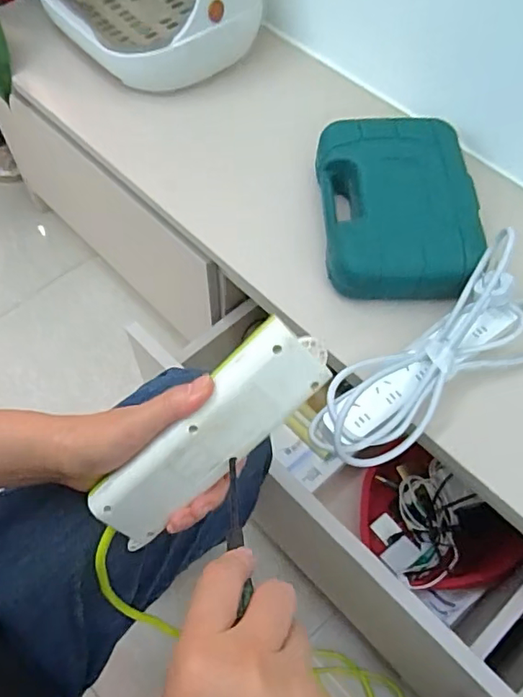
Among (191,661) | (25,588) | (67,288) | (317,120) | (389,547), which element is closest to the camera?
(191,661)

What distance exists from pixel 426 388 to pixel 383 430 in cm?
6.8

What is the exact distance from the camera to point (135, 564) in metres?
0.396

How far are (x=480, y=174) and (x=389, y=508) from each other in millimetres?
463

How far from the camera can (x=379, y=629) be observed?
67.2cm

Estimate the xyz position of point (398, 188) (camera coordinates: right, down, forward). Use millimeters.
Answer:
(155, -178, 652)

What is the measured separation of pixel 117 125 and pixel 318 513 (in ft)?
2.138

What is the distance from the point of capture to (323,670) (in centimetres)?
72.4

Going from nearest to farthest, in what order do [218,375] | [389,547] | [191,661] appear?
1. [191,661]
2. [218,375]
3. [389,547]

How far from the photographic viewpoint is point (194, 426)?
330 millimetres

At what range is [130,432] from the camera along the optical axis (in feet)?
1.089

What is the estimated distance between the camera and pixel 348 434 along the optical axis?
0.497 m

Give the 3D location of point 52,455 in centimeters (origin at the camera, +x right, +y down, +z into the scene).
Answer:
(-13.6, 7.1, 34.0)

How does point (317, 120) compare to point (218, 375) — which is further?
point (317, 120)

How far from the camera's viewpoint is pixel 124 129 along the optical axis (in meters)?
0.854

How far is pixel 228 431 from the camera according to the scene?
13.28 inches

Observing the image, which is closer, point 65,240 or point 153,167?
point 153,167

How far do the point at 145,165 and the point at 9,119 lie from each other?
0.464 m

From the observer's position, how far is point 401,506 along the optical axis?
0.729 metres

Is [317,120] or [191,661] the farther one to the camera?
[317,120]

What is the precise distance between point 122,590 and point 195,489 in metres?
0.126

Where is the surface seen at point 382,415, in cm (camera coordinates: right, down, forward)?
(11.6, 6.7, 52.1)

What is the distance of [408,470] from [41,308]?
782 millimetres
